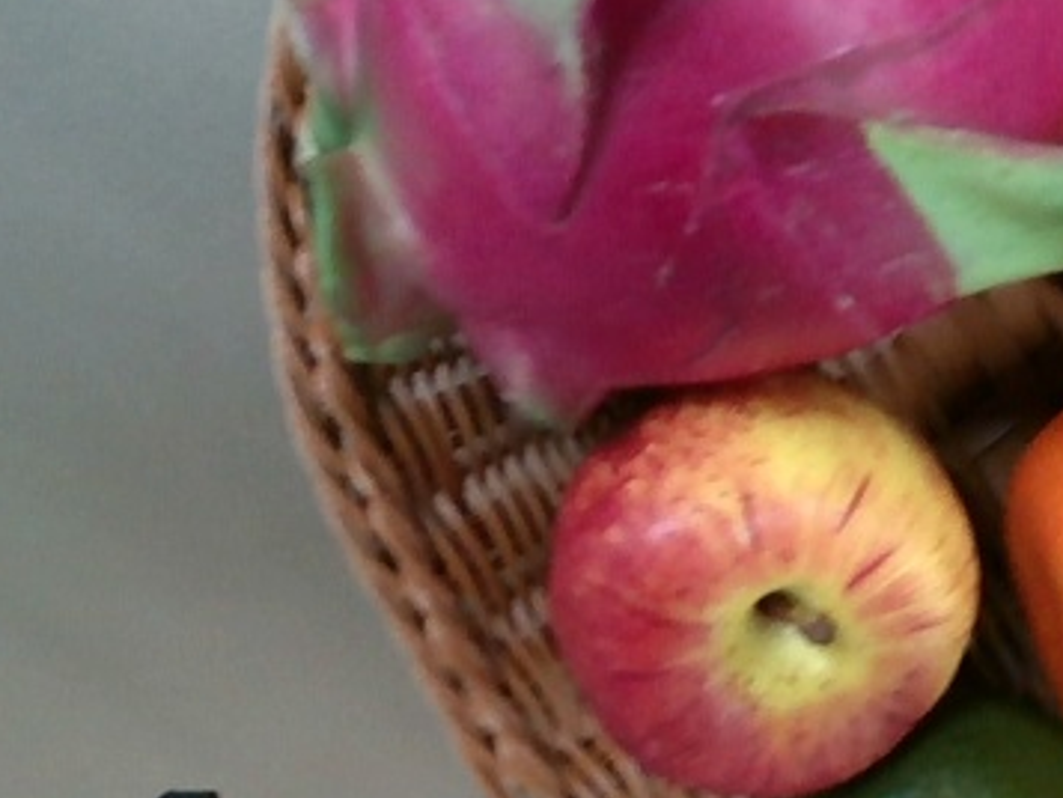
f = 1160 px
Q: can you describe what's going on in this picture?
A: it's a slightly blurry close-up of a brown wicker basket holding fruit, sitting on a plain grey surface. a big pink dragon fruit with green tips is at the top, and a red and yellow apple sits below it. part of something orange and something green can be seen at the right and bottom right.
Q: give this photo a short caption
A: dragon fruit and apple in a wicker basket
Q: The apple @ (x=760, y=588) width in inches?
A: Roughly 2.6 in
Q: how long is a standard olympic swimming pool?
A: an olympic swimming pool is 50 metres long.
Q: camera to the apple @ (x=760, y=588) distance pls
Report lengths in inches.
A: Roughly 6.7 in
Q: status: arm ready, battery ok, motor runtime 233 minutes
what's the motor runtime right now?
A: the motor runtime is 233 minutes.
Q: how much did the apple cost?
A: i can't tell the apple's price from a photo.
